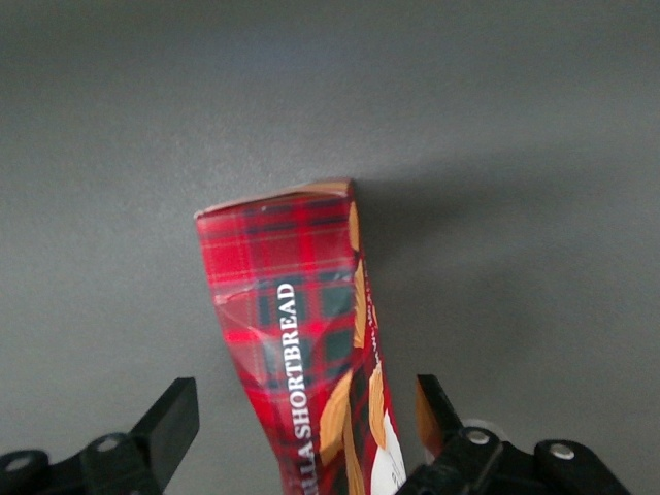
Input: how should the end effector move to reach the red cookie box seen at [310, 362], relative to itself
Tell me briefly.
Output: 0.6cm right, 3.3cm up and 5.4cm back to reach the red cookie box seen at [310, 362].
